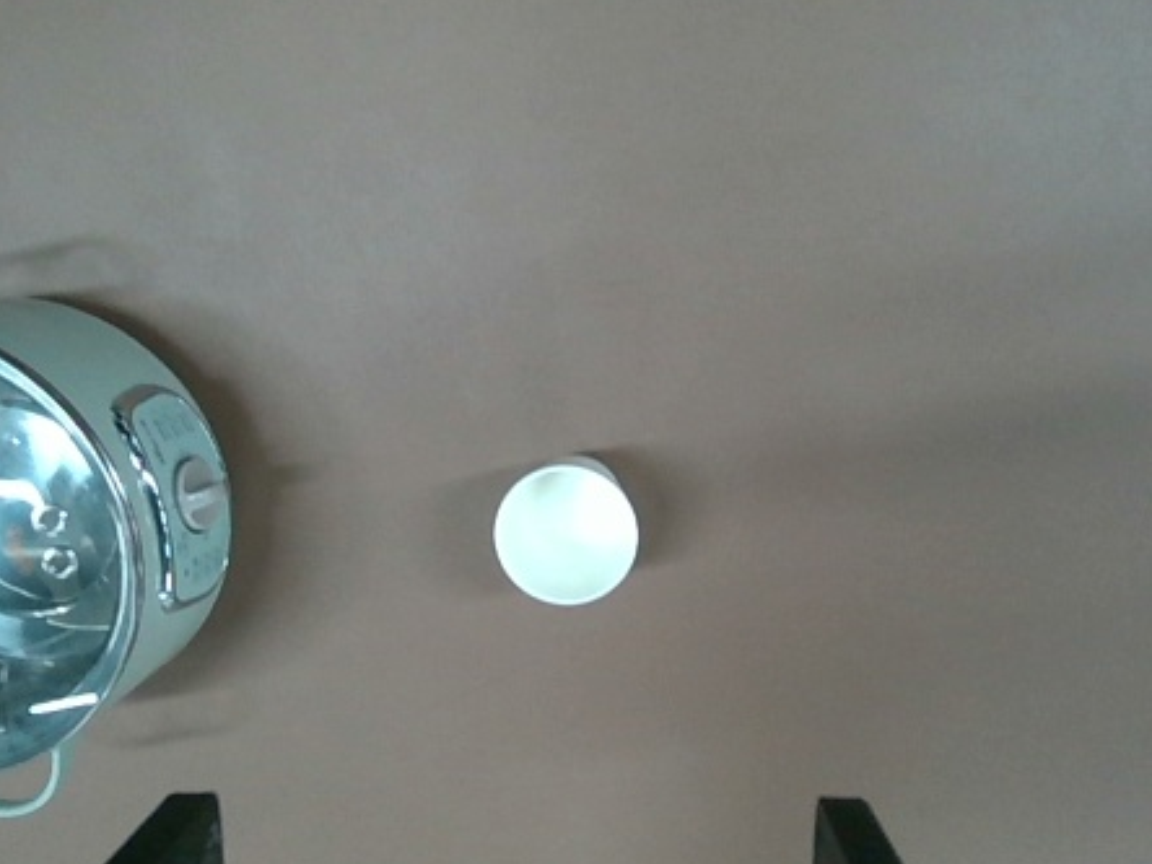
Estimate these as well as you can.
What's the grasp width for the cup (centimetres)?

7.8

